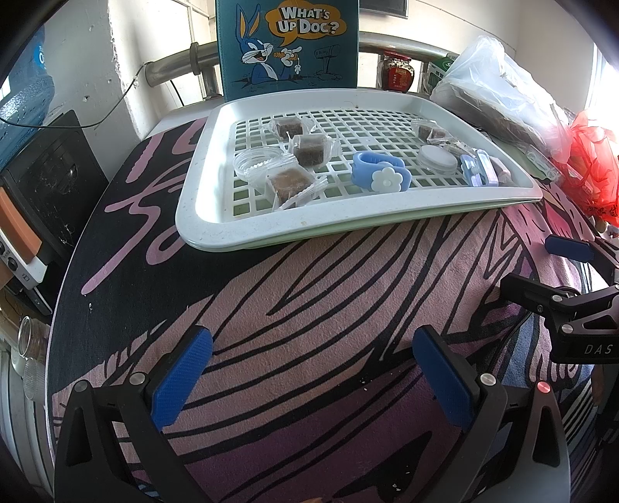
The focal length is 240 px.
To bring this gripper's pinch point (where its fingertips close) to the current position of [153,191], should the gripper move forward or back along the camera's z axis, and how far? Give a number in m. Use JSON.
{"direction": "forward", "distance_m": 0.059}

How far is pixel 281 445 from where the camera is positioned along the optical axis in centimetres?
8.1

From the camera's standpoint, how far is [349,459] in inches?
3.00

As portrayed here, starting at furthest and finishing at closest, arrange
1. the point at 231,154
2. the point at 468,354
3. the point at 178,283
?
the point at 231,154
the point at 178,283
the point at 468,354

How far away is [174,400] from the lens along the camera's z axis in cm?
6.4

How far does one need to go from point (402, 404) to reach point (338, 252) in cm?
9.3

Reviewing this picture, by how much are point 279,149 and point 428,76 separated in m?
0.52

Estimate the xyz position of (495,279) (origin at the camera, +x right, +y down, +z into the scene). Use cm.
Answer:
(13.0, 1.4, 13.0)

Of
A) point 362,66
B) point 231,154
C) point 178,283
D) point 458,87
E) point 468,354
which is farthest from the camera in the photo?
point 362,66

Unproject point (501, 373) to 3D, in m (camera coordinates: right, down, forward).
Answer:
(0.109, 0.065, 0.092)

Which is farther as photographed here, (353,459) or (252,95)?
(252,95)

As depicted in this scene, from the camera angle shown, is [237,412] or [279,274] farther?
[279,274]

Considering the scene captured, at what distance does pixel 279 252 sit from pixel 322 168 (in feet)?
0.27

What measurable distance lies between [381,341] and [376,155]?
12.5 cm

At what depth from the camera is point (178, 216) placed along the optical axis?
0.12 metres

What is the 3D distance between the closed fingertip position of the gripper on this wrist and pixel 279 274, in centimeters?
3.2

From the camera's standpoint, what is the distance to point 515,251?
0.475ft

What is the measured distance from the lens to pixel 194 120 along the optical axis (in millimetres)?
289

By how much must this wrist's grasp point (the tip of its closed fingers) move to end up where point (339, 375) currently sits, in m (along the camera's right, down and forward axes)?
(0.014, 0.020, -0.029)

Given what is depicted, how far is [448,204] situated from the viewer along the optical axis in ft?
0.38

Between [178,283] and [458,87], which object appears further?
[458,87]

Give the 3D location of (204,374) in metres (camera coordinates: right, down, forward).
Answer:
(-0.053, 0.057, 0.100)

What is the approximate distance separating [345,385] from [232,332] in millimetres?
62

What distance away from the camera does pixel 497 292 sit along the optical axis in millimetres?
124

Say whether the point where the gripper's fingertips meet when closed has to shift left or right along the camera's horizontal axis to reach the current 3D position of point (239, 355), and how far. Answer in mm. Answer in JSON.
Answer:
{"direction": "left", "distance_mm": 35}

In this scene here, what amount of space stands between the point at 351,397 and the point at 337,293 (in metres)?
0.06

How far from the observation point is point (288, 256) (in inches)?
5.63
